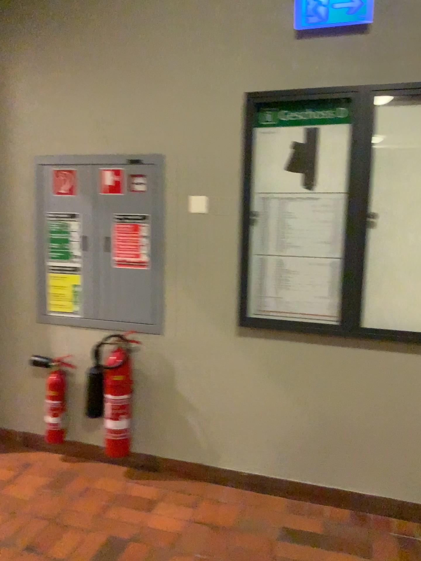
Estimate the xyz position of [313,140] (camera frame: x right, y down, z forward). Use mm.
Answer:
(483, -623, 2170)

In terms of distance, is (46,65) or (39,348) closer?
(46,65)

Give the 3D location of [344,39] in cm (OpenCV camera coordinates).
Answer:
(60, -105, 208)

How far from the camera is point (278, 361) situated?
235 centimetres

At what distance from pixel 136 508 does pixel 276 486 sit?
28.1 inches

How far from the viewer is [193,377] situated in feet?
8.21

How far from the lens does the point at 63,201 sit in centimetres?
265

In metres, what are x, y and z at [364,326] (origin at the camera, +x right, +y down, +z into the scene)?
(0.72, 0.24, 2.18)

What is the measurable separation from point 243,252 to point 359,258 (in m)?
0.55

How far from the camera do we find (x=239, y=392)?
95.5 inches

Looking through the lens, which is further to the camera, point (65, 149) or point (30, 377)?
point (30, 377)

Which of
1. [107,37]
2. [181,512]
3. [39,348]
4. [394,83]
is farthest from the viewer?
[39,348]

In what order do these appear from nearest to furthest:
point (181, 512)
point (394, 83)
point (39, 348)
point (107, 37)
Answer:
point (394, 83), point (181, 512), point (107, 37), point (39, 348)

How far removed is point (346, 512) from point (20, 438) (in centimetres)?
190

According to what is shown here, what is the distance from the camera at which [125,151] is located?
2.46m

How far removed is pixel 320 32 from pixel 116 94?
41.9 inches

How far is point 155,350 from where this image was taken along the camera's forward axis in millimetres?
2553

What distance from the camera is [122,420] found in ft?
8.52

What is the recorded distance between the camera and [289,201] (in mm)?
2238

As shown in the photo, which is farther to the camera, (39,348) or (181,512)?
(39,348)

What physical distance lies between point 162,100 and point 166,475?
78.2 inches

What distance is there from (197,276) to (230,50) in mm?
1124

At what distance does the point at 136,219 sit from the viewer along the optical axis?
8.19 feet
